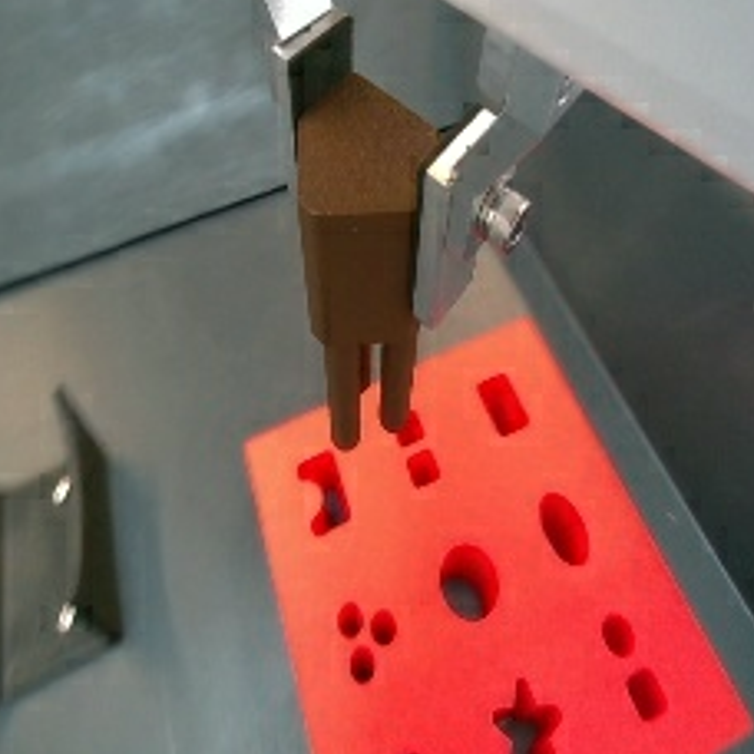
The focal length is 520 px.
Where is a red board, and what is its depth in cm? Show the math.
Location: (467, 570)
Opposite edges: (298, 680), (643, 527)
Apparent size = sqrt((643 - 298)^2 + (680 - 527)^2) = 377 px
Physical size: about 22.6 cm
Depth = focal length * physical size / apparent size = 520 * 22.6 / 377 = 31.2 cm
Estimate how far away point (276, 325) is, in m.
0.469
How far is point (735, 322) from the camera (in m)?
0.319
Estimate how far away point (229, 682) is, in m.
0.339
